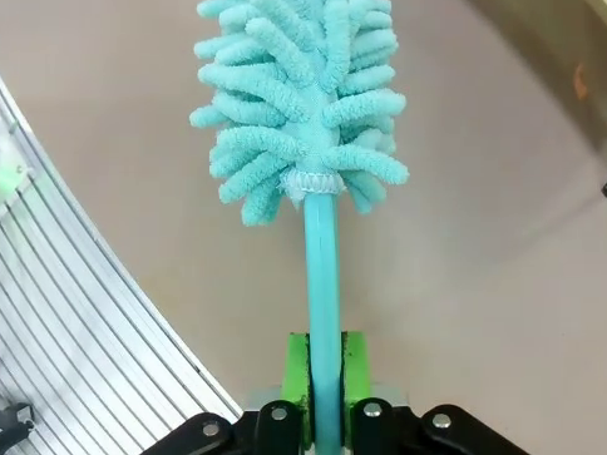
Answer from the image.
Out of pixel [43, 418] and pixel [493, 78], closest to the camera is pixel [493, 78].
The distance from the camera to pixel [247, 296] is 0.396 m.
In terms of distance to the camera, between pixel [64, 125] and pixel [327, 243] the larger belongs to pixel [64, 125].
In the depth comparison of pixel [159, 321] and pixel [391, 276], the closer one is pixel [391, 276].
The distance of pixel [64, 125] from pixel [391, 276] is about 0.353 m.
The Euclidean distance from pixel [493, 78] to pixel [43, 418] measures 0.733 m.
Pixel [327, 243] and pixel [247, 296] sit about 0.283 m from each other.
